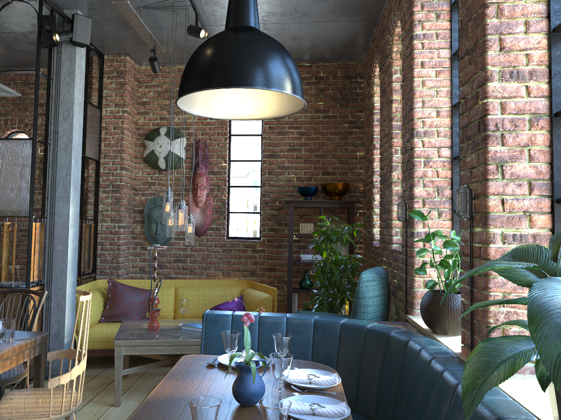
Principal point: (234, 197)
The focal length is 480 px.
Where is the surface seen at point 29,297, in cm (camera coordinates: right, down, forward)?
(-172, 84, 405)

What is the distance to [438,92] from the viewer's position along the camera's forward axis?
10.4 feet

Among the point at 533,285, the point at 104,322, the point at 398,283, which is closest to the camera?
the point at 533,285

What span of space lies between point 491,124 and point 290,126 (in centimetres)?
372

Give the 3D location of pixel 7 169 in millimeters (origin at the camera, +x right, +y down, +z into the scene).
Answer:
(-1936, -237, 4121)

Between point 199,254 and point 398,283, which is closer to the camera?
point 398,283

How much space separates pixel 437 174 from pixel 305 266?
258 centimetres

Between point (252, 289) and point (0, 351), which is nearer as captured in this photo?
point (0, 351)

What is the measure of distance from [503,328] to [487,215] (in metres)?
0.45

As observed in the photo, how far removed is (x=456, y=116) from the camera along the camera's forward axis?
3.13m

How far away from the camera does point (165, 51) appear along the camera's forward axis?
5.09 metres

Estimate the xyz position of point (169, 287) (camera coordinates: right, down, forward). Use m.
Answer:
(-0.72, 1.00, 5.33)

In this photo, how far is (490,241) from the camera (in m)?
1.92

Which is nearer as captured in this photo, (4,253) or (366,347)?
(366,347)

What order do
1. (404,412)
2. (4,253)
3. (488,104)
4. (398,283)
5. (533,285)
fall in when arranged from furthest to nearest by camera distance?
(4,253), (398,283), (404,412), (488,104), (533,285)

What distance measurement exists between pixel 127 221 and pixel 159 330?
1.88 metres

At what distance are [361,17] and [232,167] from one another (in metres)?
2.22

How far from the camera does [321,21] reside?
15.0ft

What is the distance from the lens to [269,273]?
18.2ft

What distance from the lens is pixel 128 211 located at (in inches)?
220

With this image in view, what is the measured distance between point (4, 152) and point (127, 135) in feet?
5.28

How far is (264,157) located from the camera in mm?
5625

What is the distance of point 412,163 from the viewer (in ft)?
10.4
